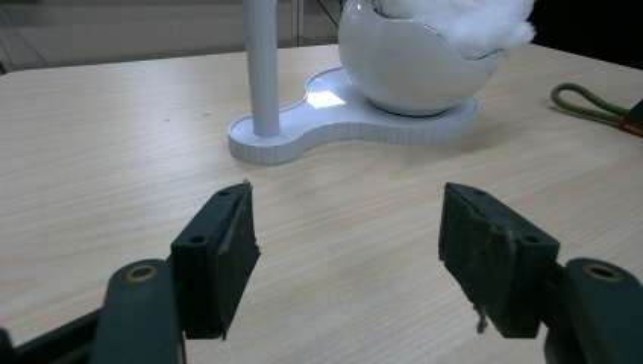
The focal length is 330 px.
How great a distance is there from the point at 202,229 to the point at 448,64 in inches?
8.32

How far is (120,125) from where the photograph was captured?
27.3 cm

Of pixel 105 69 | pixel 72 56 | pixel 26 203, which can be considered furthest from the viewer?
pixel 72 56

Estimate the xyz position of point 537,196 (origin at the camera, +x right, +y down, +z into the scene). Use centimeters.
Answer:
(14.3, 1.0, 21.4)

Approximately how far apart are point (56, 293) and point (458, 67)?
25.9cm

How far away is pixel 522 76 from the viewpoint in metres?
0.429

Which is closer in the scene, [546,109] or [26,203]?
[26,203]

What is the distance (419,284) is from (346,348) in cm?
4.8

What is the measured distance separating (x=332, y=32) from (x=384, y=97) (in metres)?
1.496

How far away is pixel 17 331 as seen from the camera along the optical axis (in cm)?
11.7

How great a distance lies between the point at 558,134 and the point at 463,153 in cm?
11.1

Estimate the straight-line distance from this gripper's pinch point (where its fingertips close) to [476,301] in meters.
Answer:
0.048

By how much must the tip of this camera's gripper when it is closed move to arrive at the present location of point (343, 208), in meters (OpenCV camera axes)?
(0.003, 0.010, 0.083)

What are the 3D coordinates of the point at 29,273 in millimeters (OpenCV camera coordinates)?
(-129, 41, 144)

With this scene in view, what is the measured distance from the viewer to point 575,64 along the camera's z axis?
485 millimetres

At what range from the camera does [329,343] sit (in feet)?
0.414

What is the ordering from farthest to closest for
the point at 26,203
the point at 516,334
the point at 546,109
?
1. the point at 546,109
2. the point at 26,203
3. the point at 516,334

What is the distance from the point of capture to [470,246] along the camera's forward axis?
0.085 m

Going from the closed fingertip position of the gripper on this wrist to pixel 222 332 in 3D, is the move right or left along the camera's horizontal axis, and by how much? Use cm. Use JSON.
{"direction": "left", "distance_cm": 3.2}

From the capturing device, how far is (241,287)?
0.281ft

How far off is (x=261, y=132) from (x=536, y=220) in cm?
18.6

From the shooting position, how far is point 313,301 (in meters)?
0.142

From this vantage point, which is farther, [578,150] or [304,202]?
[578,150]

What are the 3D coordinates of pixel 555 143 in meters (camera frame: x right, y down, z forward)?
(0.202, -0.032, 0.279)

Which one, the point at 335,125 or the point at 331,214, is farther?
the point at 335,125

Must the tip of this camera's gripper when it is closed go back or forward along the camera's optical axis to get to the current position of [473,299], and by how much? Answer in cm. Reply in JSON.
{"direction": "back", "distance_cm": 2.8}

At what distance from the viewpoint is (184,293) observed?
0.068m
